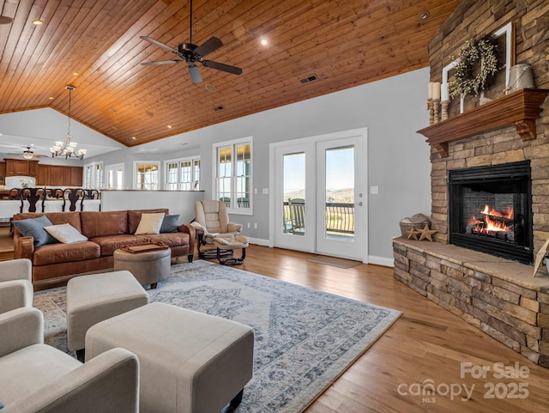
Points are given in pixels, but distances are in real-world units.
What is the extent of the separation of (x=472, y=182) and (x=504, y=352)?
180cm

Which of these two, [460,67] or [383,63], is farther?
[383,63]

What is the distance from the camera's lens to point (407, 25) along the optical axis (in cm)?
366

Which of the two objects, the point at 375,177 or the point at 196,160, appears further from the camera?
the point at 196,160

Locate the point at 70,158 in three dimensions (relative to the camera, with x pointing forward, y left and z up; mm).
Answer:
(13188, 9112, 2149)

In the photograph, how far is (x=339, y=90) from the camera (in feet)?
16.7

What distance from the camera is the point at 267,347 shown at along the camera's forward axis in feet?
7.10

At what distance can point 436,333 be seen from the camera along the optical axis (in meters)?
2.41

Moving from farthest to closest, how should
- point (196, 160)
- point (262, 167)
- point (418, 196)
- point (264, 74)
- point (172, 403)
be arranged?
1. point (196, 160)
2. point (262, 167)
3. point (264, 74)
4. point (418, 196)
5. point (172, 403)

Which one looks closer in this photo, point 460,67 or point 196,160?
point 460,67

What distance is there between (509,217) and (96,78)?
7.68 meters

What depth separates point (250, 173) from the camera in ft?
22.2

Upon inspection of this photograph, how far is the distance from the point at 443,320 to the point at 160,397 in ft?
8.02

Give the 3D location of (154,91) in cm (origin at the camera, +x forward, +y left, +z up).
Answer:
(653, 265, 254)

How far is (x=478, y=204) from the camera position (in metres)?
3.31

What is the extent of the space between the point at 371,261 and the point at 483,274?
7.39 ft

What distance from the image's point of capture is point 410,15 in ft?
11.6

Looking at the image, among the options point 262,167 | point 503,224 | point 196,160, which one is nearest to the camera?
point 503,224

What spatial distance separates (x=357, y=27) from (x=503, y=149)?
232cm

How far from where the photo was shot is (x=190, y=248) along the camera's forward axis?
475 centimetres

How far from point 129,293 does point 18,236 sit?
8.08 ft

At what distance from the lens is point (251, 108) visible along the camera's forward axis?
643 cm

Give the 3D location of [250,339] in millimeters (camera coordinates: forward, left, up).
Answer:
(1590, 132, -717)
